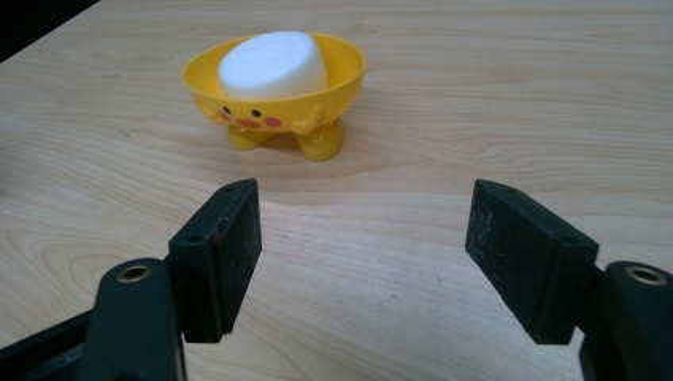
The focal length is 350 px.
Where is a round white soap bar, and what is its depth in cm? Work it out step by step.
Position in the image: (272, 67)
Edge pixels: (219, 73), (321, 58)
Size in pixels = √((321 - 219)² + (73 - 58)²) = 103 px
Physical size ≈ 6.1 cm
Distance from the camera = focal length × physical size / size in pixels = 350 × 6.1 / 103 = 20.7 cm
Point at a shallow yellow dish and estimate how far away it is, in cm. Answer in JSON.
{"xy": [305, 115], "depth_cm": 19.5}
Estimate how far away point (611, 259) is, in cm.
15.7
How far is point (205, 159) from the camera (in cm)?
25.6
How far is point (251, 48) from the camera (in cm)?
21.6
